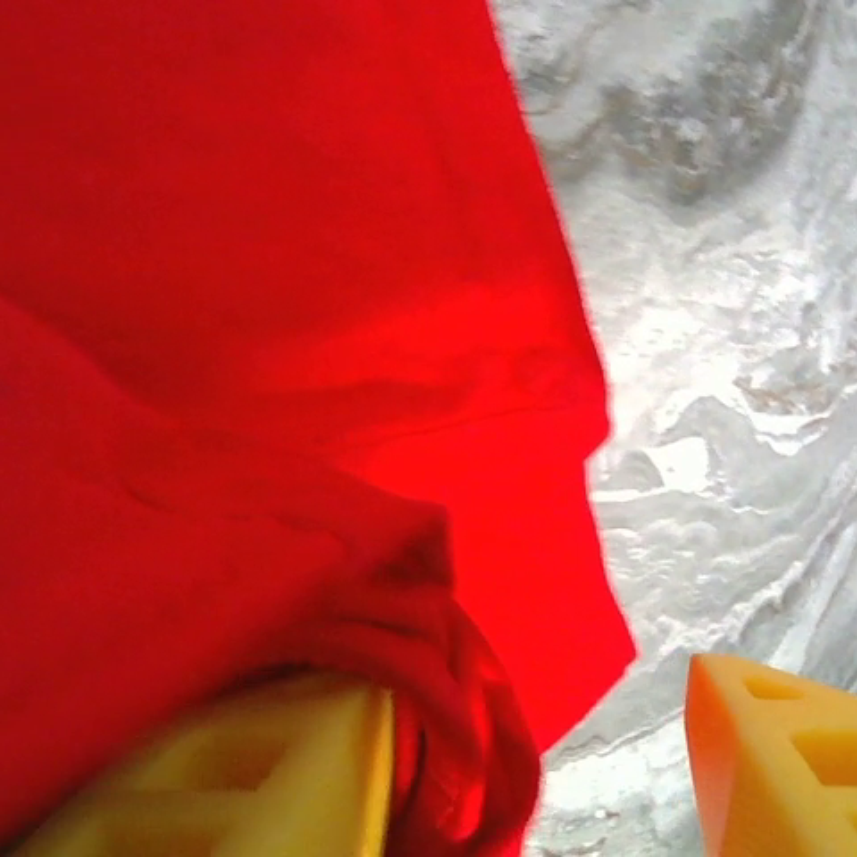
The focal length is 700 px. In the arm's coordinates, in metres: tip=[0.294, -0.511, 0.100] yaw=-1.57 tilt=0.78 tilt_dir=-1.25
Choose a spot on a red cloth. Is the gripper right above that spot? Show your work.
Red cloth: pixel (277, 215)
Going straight down, the gripper lands at: (294, 536)
Gap right in the picture: about -0.005 m
Gap up in the picture: about 0.064 m
Picture right, in the arm's axes = (cos(yaw), sin(yaw)) = (cos(-1.57), sin(-1.57)) = (0.001, -1.000)
Picture up, in the arm's axes = (-sin(yaw), cos(yaw)) = (1.000, 0.001)
Move = gap right * picture right + gap up * picture up = -0.005 * (0.001, -1.000) + 0.064 * (1.000, 0.001) = (0.064, 0.005) m
New position = tip + move = (0.294, -0.511) + (0.064, 0.005) = (0.358, -0.506) m
Length of the move = sqrt(0.064^2 + 0.005^2) = 0.064 m
Lined up (within 0.02 m)? 0.064 >= 0.02, so no
